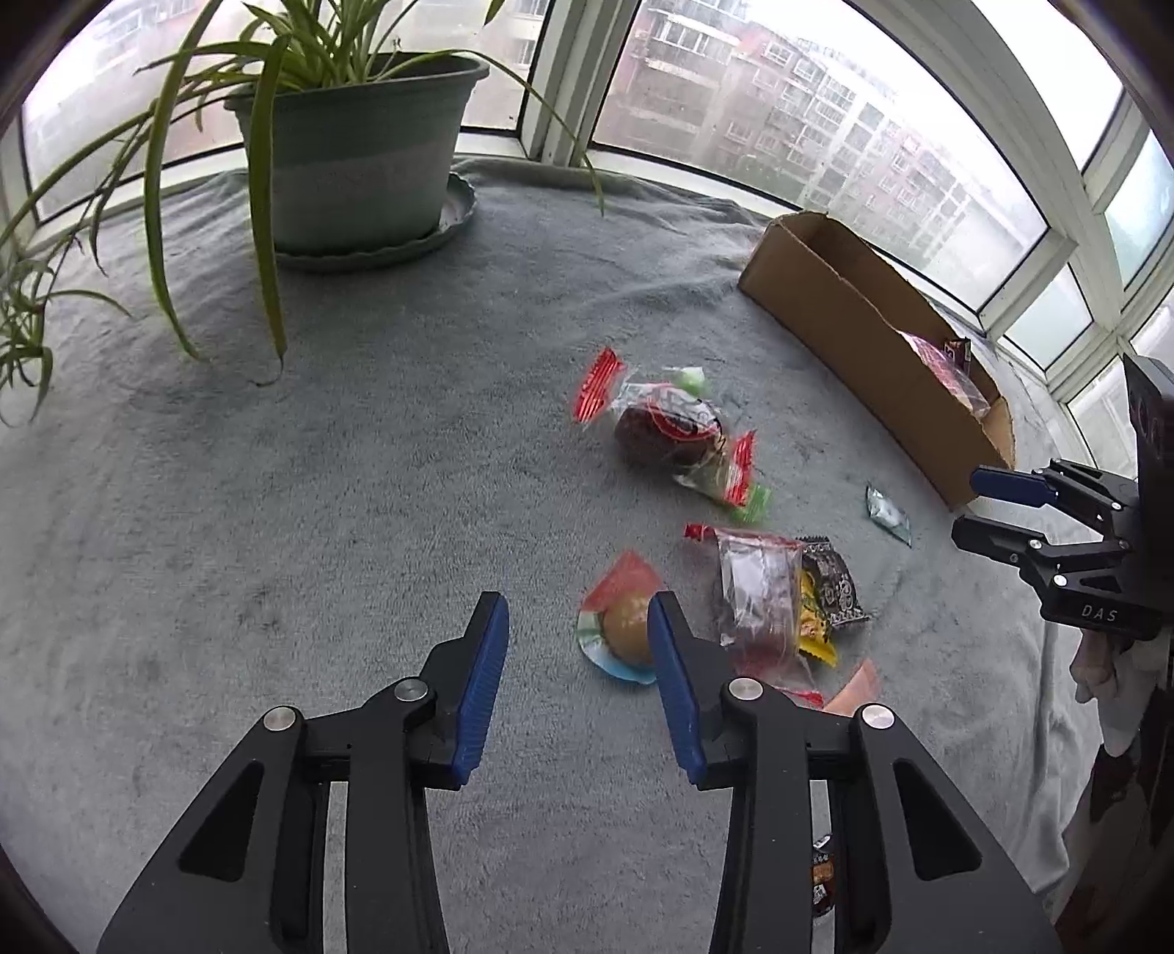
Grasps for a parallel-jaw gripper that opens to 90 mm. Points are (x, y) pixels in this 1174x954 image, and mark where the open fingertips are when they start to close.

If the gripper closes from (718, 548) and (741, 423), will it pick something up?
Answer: No

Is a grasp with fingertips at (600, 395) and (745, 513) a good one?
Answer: Yes

